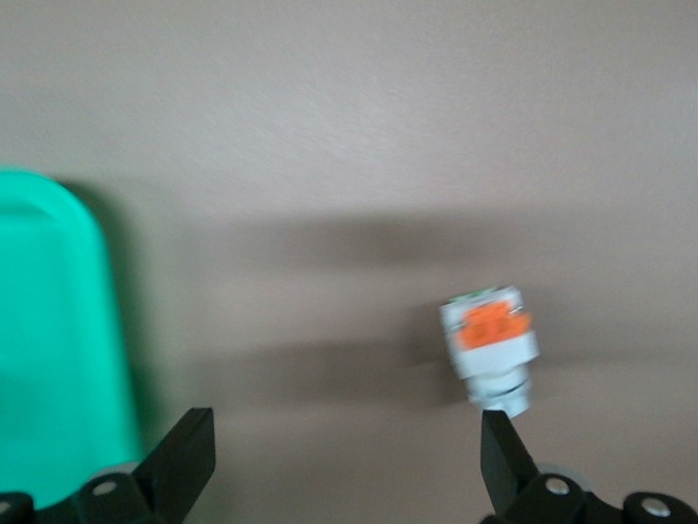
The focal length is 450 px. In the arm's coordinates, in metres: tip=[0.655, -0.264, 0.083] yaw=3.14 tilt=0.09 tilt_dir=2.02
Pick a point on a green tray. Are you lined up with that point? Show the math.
Green tray: at (68, 425)
Going straight down, the gripper lands at: (352, 332)
Offset right in the image ≈ -0.161 m
Offset up in the image ≈ -0.047 m
Image right, in the arm's axes = (cos(yaw), sin(yaw)) = (cos(3.14), sin(3.14)) = (-1.000, 0.002)
Image up, in the arm's axes = (-sin(yaw), cos(yaw)) = (-0.002, -1.000)
Move = offset right · image right + offset up · image up = -0.161 · (-1.000, 0.002) + (-0.047) · (-0.002, -1.000) = (0.161, 0.047) m
Target = tip + move = (0.655, -0.264) + (0.161, 0.047) = (0.816, -0.217) m
Distance to move = √(0.161² + 0.047²) = 0.168 m
Lined up (within 0.02 m)? 0.168 ≥ 0.02, so no
